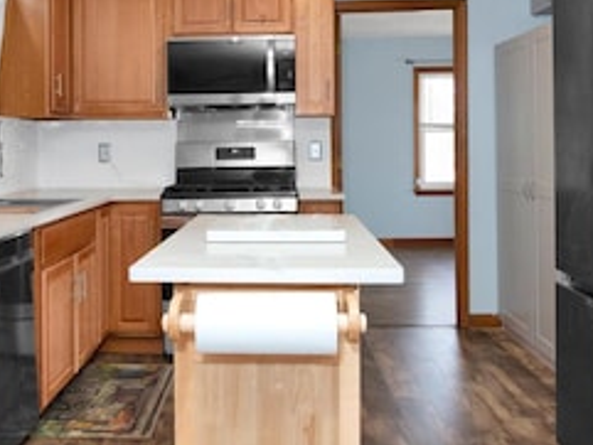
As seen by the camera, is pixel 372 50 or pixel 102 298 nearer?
pixel 102 298

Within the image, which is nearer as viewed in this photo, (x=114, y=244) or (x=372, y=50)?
(x=114, y=244)

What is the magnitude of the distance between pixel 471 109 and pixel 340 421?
10.9 feet

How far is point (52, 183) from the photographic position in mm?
4722

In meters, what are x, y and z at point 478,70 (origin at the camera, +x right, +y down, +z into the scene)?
(1.09, -0.93, 4.74)

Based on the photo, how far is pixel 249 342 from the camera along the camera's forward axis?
1.63m

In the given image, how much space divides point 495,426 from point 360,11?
2.60 m

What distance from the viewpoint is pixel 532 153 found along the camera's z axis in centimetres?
414

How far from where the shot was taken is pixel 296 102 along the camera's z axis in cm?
444

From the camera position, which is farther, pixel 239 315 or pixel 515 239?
pixel 515 239

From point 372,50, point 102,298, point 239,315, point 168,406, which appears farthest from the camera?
point 372,50

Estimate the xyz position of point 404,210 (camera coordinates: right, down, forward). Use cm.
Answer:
(118, -16, 884)

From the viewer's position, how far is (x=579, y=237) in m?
2.61

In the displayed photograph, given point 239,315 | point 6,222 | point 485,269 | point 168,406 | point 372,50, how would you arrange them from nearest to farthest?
point 239,315 < point 6,222 < point 168,406 < point 485,269 < point 372,50

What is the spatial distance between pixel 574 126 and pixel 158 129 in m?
2.74

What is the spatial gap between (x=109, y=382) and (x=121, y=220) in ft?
2.89

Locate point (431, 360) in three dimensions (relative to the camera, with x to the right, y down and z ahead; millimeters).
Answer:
(684, 696, 4192)

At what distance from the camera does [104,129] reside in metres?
4.73

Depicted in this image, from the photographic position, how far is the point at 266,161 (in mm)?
4677

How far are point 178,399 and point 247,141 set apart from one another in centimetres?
298

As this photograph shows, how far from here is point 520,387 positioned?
148 inches

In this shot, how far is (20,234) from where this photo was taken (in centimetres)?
274

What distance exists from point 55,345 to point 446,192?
20.4ft
